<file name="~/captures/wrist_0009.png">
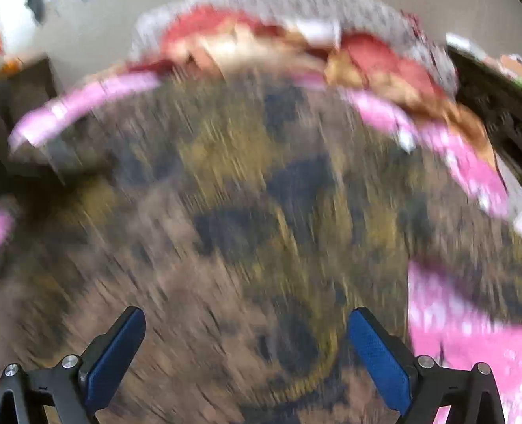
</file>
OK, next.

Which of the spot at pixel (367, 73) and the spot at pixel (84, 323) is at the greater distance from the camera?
Probably the spot at pixel (367, 73).
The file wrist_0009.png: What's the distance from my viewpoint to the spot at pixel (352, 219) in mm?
Approximately 177 mm.
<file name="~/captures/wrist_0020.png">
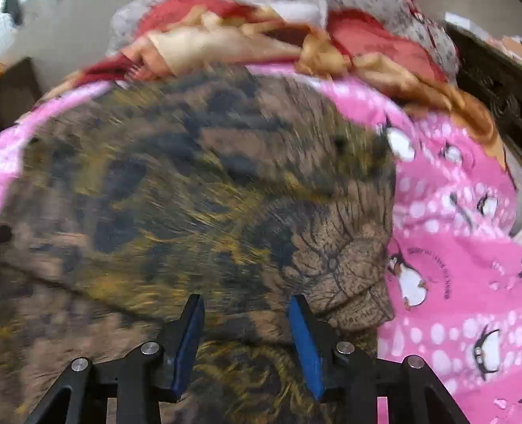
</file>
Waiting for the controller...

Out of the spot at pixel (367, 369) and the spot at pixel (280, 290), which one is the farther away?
The spot at pixel (280, 290) sits farther back.
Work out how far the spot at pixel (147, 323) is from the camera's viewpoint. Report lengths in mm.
That's 117 mm.
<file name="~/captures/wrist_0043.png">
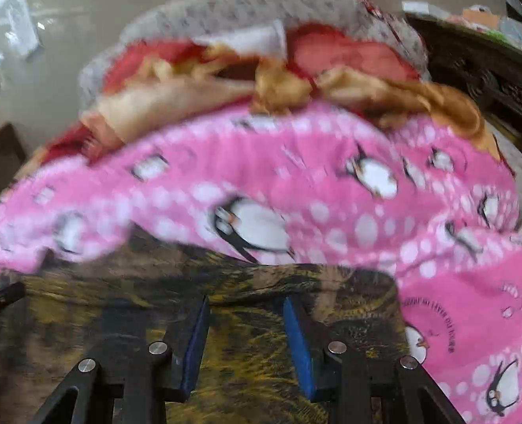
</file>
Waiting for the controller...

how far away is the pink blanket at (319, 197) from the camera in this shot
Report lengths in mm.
176 mm from the camera.
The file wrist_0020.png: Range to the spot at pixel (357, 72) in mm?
319 mm.
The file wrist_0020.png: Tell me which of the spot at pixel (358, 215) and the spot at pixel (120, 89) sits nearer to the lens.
the spot at pixel (358, 215)
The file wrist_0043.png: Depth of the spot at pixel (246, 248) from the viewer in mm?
I'd estimate 141 mm.
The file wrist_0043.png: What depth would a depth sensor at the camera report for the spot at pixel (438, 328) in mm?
Somewhere near 121 mm.
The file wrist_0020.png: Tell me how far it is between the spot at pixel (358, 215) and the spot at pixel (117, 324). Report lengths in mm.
Approximately 160 mm.
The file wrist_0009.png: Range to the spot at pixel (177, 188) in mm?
Maybe 193 mm.
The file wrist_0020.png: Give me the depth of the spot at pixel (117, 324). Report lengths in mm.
About 115 mm from the camera.
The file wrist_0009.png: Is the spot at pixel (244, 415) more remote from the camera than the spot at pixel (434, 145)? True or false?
False.
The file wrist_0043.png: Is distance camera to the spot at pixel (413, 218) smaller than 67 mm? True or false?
False.
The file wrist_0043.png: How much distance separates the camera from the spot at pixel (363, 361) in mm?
Maybe 63 mm.
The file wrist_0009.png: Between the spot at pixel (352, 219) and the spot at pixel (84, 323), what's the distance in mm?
Somewhere around 208 mm.
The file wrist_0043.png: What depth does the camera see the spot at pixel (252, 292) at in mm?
About 125 mm from the camera.
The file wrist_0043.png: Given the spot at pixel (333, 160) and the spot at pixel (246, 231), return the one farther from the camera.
The spot at pixel (333, 160) is further away.
